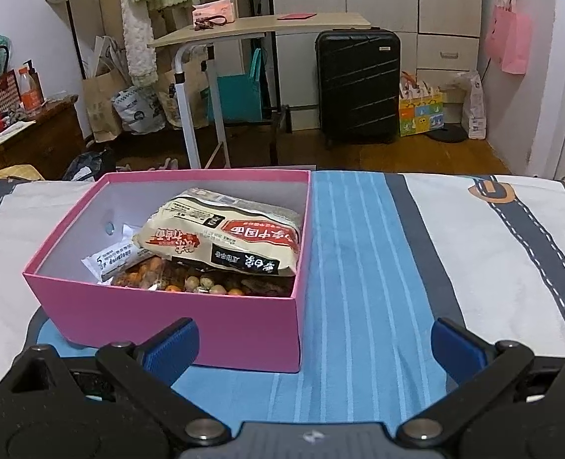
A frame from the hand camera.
Seen from the camera, which is farther off, the point at (478,276) or the point at (21,175)?
Answer: point at (21,175)
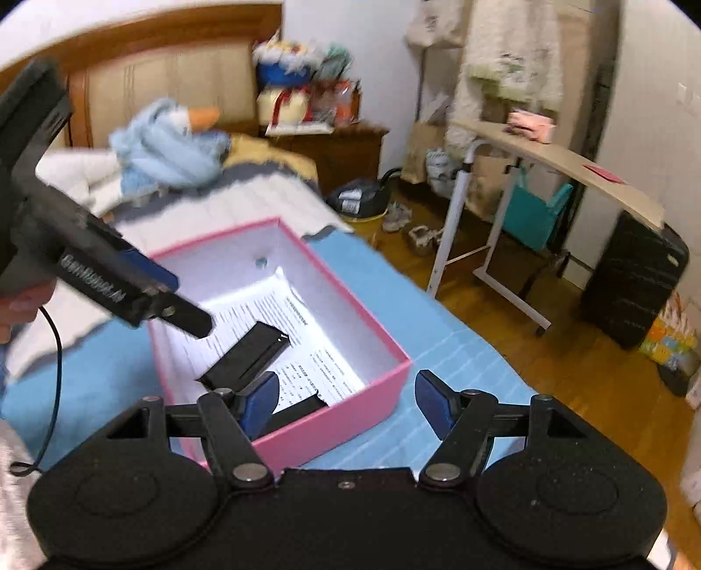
Seen from the camera, which is farther off, the point at (302,461) or the point at (586,133)?
Answer: point at (586,133)
